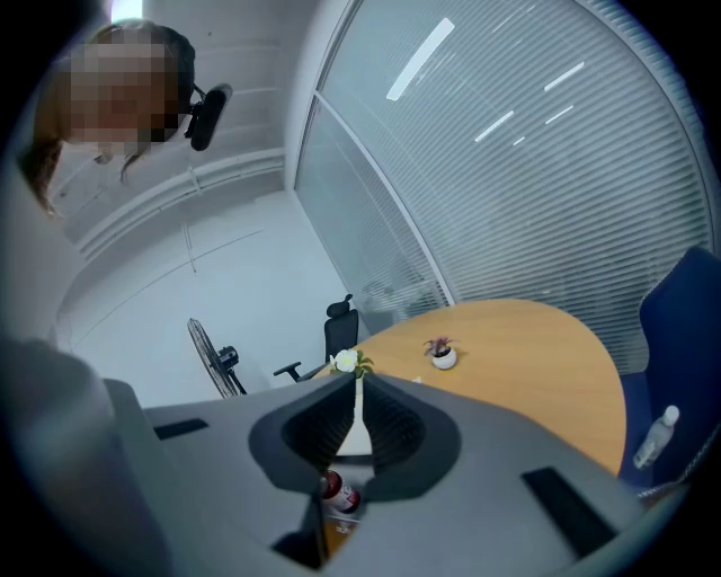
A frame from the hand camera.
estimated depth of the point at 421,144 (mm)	555
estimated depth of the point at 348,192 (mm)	1053
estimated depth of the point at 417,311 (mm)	1058
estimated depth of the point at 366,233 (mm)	1114
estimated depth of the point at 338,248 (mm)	1511
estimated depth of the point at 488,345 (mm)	381
